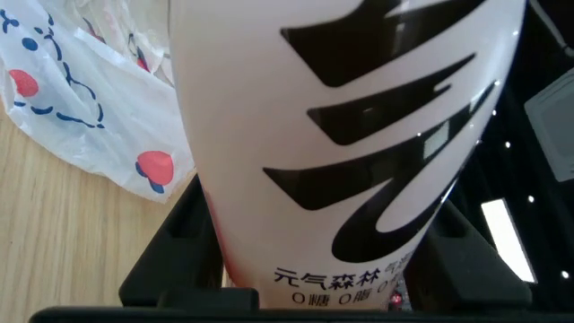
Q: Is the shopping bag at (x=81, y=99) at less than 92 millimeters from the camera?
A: No.
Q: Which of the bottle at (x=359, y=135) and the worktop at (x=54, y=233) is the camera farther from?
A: Probably the worktop.
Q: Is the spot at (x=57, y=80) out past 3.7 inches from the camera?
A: Yes.
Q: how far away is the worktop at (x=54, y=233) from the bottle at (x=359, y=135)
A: Roughly 17.3 centimeters.
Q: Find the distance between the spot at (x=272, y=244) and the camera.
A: 6.8 centimeters.
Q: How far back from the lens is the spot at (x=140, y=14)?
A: Estimated at 29.6 centimeters.
